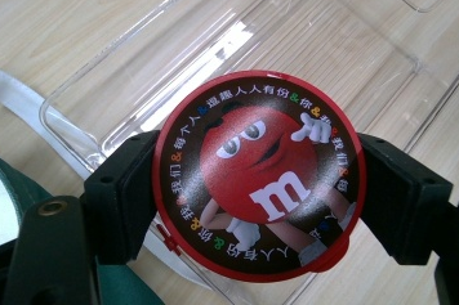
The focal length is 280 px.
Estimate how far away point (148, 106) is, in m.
0.227
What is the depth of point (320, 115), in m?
0.085
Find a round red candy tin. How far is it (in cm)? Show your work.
Pixel: (259, 161)
Edge pixels: (152, 176), (364, 176)
Size in pixels = 364 - 152 = 212 px
True size ≈ 6.3 cm
Distance from the camera = focal length × true size / size in pixels = 280 × 6.3 / 212 = 8.3 cm
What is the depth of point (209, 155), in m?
0.084
